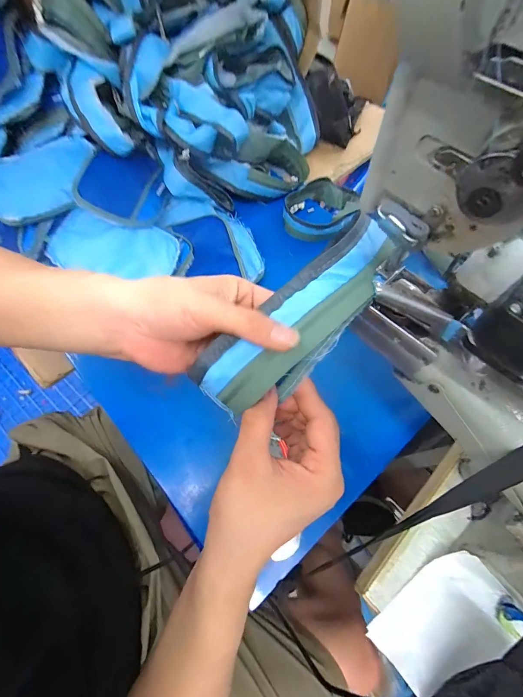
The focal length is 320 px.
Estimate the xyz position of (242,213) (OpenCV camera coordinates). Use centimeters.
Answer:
(-3.9, -28.2, 68.7)

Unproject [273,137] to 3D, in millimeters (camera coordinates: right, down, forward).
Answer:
(24, -409, 637)

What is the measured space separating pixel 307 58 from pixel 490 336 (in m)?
0.811

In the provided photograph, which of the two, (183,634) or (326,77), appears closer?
(183,634)

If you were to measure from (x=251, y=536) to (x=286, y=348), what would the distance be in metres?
0.123

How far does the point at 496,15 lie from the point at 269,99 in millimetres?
681

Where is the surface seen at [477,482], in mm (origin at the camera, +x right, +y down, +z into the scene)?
(172, 107, 252)

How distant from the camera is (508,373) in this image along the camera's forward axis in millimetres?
181

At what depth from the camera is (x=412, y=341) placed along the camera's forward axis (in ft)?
0.840

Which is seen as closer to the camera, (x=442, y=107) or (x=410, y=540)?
(x=442, y=107)

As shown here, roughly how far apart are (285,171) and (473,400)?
2.120 ft

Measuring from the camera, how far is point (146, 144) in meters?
0.613

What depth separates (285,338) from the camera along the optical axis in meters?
0.219

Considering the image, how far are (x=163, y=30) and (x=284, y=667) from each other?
105.8cm

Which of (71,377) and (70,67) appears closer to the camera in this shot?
(70,67)

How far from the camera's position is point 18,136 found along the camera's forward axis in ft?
1.953

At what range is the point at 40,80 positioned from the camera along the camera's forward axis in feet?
1.832

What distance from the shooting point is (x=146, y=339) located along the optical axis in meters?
0.234

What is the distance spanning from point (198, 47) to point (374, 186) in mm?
626

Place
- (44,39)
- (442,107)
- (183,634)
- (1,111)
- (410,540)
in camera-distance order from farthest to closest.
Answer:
(1,111) → (44,39) → (410,540) → (183,634) → (442,107)

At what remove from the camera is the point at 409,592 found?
323 millimetres

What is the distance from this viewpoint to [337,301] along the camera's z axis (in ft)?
0.828

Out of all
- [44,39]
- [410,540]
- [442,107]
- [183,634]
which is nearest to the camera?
[442,107]
